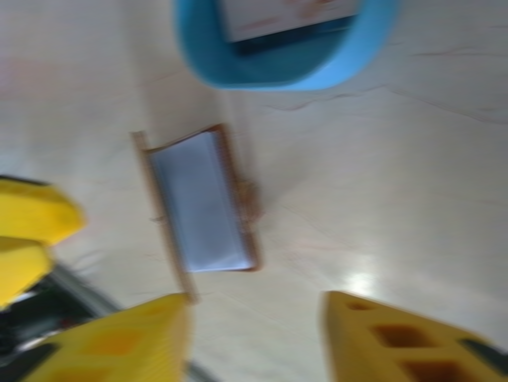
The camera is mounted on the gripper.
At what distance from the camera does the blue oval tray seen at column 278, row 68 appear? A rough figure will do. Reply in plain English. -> Looking through the camera, the blue oval tray seen at column 278, row 68 is about 17 cm away.
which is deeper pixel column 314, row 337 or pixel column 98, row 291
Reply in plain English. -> Of pixel column 314, row 337 and pixel column 98, row 291, the camera is farther from pixel column 98, row 291.
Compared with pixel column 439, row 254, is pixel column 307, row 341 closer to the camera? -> No.
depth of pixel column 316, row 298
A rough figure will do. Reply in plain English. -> The distance between the camera and pixel column 316, row 298 comes out to 19 cm.
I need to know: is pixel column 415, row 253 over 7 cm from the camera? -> Yes.
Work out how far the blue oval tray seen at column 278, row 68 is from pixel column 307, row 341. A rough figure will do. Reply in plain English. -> The straight-line distance between the blue oval tray seen at column 278, row 68 and pixel column 307, row 341 is 17 cm.
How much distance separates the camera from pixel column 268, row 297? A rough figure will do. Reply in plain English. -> In this image, the depth of pixel column 268, row 297 is roughly 22 cm.
